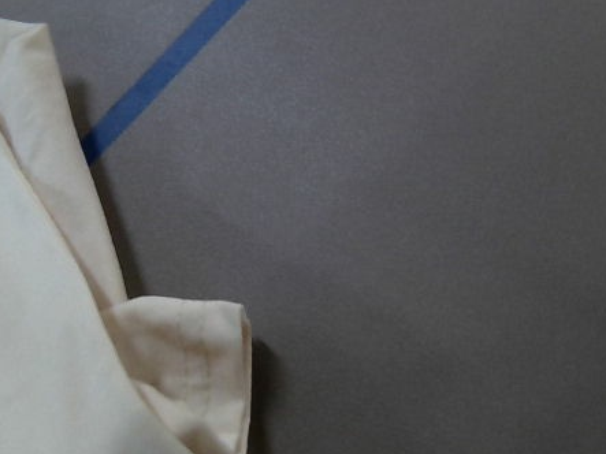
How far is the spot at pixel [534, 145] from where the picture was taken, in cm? about 18.3 cm
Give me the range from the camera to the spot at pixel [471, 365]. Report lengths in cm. about 16.9 cm
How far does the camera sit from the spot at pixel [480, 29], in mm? about 197 mm
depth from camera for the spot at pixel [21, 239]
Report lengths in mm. about 192 mm
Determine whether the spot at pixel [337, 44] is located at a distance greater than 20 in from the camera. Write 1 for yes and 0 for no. 0
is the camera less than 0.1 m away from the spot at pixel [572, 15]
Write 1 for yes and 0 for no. 0
